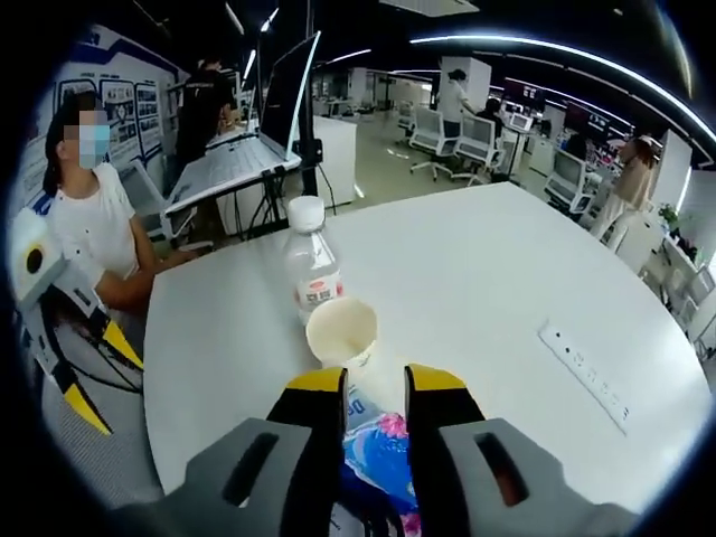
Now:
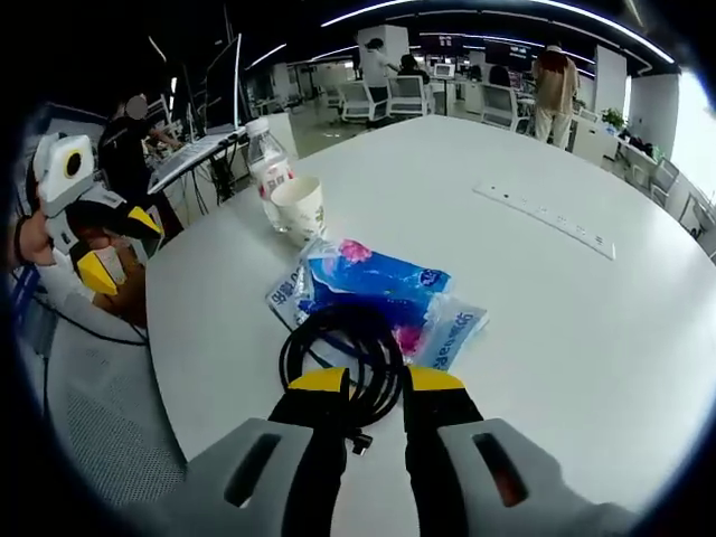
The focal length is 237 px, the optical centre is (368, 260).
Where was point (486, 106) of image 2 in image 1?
[553, 172]
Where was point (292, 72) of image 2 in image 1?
[370, 78]
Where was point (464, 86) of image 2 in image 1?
[534, 141]
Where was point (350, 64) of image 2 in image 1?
[428, 87]
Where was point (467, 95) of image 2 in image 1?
[534, 151]
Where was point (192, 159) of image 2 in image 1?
[225, 184]
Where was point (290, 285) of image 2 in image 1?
hidden
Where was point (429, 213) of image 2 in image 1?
[486, 367]
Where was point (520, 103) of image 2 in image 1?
[587, 177]
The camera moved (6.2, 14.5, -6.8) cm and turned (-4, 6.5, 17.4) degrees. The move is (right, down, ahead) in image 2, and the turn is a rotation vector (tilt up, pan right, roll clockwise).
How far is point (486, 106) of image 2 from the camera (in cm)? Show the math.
Same point in image 1: (553, 172)
Lens distortion: too large to triangulate
Depth ≈ 193.7 cm
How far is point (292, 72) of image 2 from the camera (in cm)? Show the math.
Same point in image 1: (370, 78)
Lens distortion: too large to triangulate
Depth ≈ 422.6 cm
